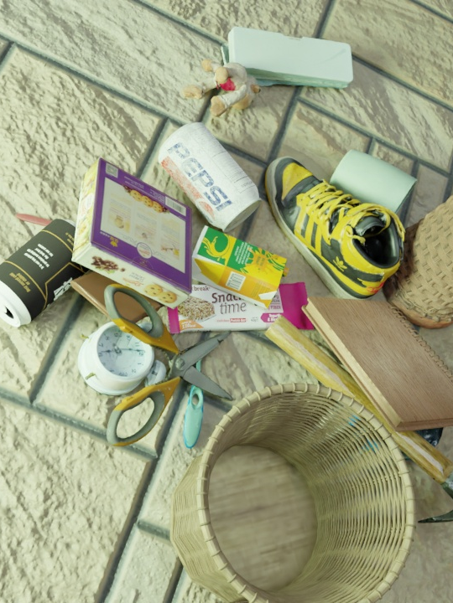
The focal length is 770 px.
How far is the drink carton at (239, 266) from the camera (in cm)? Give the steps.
Opposite edges: (194, 247), (279, 284)
Actual size across the line of sight ~ 12.0 cm
Apparent size = sqrt((279 - 194)**2 + (284 - 247)**2) = 93 px
Depth = focal length * actual size / apparent size = 770 * 12.0 / 93 = 99.4 cm
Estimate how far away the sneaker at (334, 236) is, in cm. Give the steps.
Opposite edges: (265, 191), (400, 264)
Actual size across the line of sight ~ 20.5 cm
Apparent size = sqrt((400 - 265)**2 + (264 - 191)**2) = 153 px
Depth = focal length * actual size / apparent size = 770 * 20.5 / 153 = 103.2 cm
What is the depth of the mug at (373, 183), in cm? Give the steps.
Opposite edges: (338, 163), (409, 199)
Actual size across the line of sight ~ 11.4 cm
Apparent size = sqrt((409 - 338)**2 + (199 - 163)**2) = 80 px
Depth = focal length * actual size / apparent size = 770 * 11.4 / 80 = 109.7 cm
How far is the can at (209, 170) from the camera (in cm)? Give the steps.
Opposite edges: (172, 133), (245, 219)
Actual size across the line of sight ~ 14.9 cm
Apparent size = sqrt((245 - 172)**2 + (219 - 133)**2) = 113 px
Depth = focal length * actual size / apparent size = 770 * 14.9 / 113 = 101.5 cm
